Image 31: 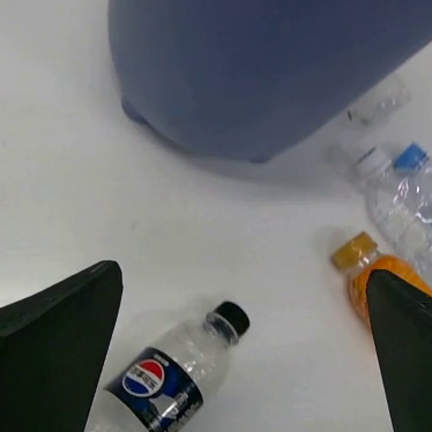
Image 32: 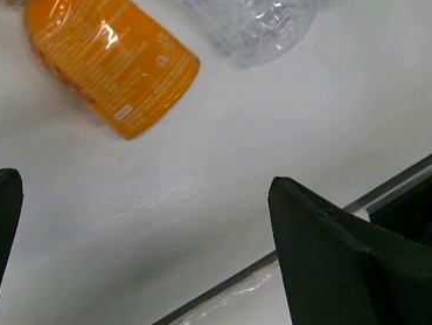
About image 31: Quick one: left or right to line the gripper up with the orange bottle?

right

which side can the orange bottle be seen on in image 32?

left

